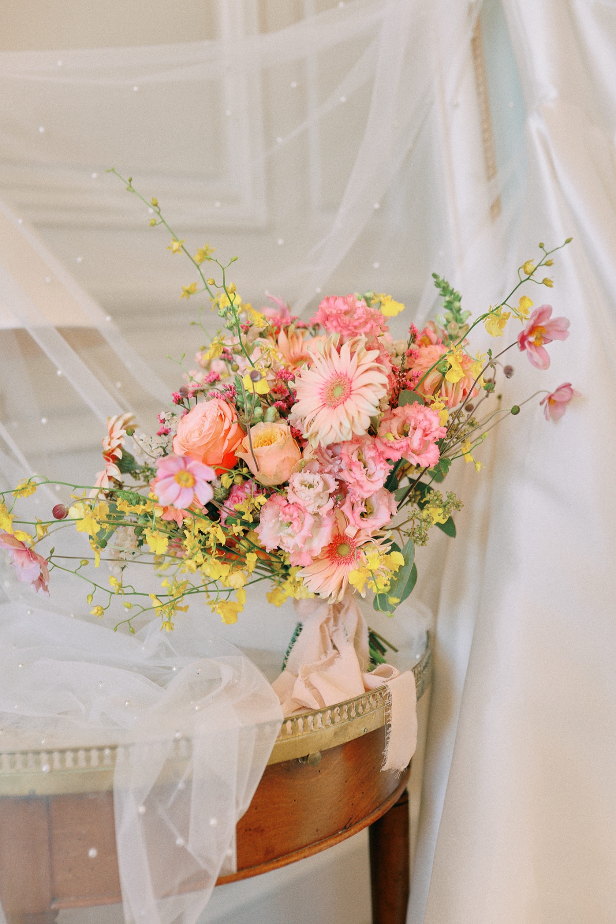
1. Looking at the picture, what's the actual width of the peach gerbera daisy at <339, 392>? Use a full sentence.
The peach gerbera daisy at <339, 392> measures 3.8 inches across.
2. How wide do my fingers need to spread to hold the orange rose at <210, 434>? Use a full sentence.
The orange rose at <210, 434> measures 2.5 inches across.
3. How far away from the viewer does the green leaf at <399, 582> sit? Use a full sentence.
Along the camera's viewing axis, the green leaf at <399, 582> is 34.3 inches out.
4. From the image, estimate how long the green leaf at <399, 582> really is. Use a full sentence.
At its longest, the green leaf at <399, 582> measures roughly 2.6 inches.
